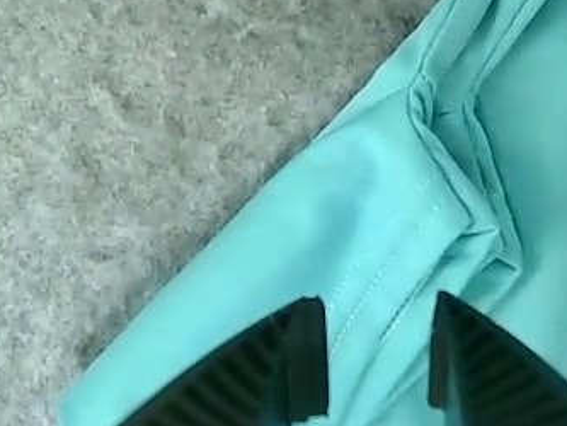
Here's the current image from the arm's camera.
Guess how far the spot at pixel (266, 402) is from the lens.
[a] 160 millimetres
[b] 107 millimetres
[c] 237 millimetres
[b] 107 millimetres
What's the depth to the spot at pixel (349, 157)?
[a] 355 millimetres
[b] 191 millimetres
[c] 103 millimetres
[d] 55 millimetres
[b] 191 millimetres
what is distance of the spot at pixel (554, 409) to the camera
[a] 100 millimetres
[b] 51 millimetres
[a] 100 millimetres
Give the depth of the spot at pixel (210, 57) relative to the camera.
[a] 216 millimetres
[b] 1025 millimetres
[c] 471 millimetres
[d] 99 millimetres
[a] 216 millimetres
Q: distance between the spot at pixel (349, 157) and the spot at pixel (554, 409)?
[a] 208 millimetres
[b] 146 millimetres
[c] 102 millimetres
[c] 102 millimetres
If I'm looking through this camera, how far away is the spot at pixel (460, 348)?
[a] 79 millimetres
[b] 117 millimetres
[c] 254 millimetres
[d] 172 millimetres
[b] 117 millimetres
